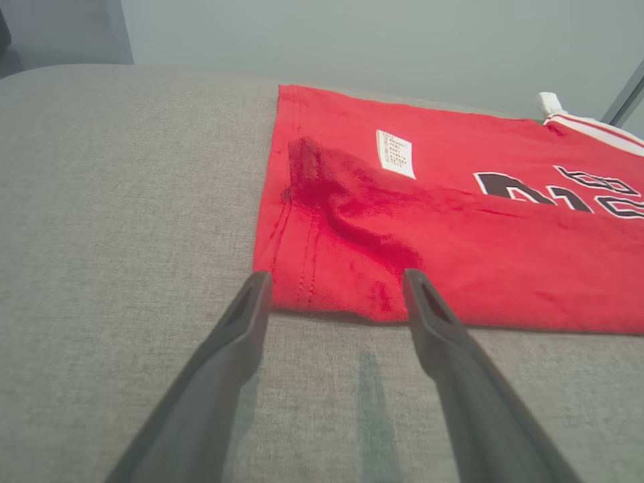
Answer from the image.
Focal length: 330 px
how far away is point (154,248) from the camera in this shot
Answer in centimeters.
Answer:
Its depth is about 16.0cm.
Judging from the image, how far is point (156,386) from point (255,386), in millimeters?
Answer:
Close to 35mm.
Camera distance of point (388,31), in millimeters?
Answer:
Close to 554mm.
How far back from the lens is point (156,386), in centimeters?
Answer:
Close to 12.1cm.
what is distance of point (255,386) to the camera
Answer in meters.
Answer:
It's 0.123m away.
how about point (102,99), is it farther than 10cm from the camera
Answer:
yes
